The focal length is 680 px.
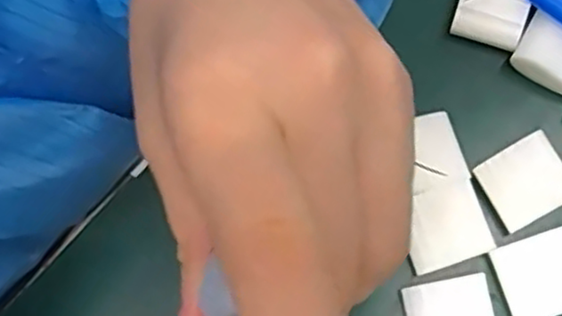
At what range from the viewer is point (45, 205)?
0.263m

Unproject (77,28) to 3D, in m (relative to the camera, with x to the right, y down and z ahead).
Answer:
(-0.062, -0.041, 0.217)

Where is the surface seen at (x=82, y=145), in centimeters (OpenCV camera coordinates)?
(-6.8, -0.5, 24.7)

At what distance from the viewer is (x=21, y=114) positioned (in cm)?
21.9

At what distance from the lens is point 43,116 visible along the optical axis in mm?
226

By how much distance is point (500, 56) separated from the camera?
319 millimetres

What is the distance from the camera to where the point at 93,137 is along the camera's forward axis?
9.84 inches

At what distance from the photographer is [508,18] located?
0.306 meters

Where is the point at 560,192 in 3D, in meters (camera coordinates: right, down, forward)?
(0.122, 0.015, 0.290)

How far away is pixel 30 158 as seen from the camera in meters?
0.232

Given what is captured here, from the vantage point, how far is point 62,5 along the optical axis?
0.680 ft

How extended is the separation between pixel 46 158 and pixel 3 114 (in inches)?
1.08

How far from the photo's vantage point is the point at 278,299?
0.112 meters
